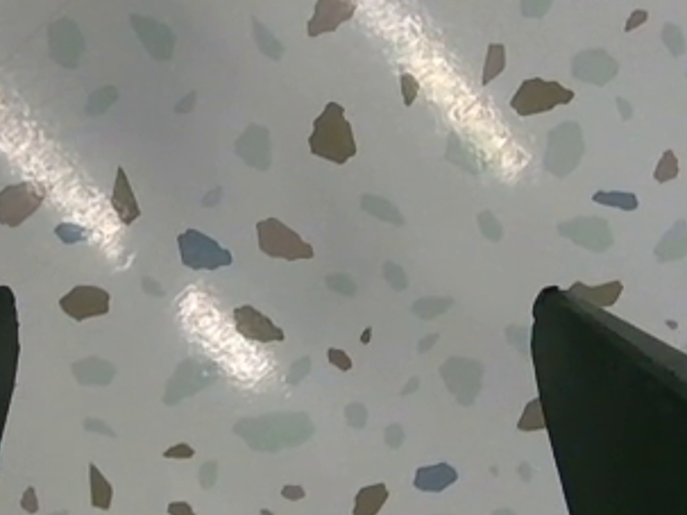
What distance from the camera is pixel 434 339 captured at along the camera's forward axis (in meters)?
0.314

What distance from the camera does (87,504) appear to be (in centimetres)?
31.4

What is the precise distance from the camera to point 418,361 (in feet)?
1.038

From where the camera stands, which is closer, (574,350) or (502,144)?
(574,350)

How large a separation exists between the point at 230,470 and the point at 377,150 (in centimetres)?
12.4

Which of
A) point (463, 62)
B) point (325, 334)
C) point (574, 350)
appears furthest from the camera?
point (325, 334)

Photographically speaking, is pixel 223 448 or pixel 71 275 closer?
pixel 71 275

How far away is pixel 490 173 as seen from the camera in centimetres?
29.8

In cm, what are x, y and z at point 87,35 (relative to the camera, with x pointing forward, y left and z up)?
(26.2, 7.8, 6.7)

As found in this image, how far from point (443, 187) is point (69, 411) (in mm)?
147

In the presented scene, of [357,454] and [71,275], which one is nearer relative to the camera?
[71,275]

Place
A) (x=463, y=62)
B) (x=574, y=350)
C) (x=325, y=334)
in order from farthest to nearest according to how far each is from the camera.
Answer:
1. (x=325, y=334)
2. (x=463, y=62)
3. (x=574, y=350)

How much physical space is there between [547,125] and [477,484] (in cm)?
13.3

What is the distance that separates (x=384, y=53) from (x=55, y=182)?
0.365 feet

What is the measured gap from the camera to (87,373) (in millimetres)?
298

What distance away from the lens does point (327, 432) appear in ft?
1.049

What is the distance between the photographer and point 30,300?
0.940 feet

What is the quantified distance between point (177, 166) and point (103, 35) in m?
0.047

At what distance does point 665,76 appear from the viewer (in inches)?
11.68

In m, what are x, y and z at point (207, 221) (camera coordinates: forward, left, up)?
(0.287, 0.044, 0.012)

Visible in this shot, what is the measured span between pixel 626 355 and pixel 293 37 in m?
0.185

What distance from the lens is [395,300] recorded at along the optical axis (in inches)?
12.10

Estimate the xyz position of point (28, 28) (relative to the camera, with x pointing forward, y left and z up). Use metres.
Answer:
(0.259, 0.095, 0.069)
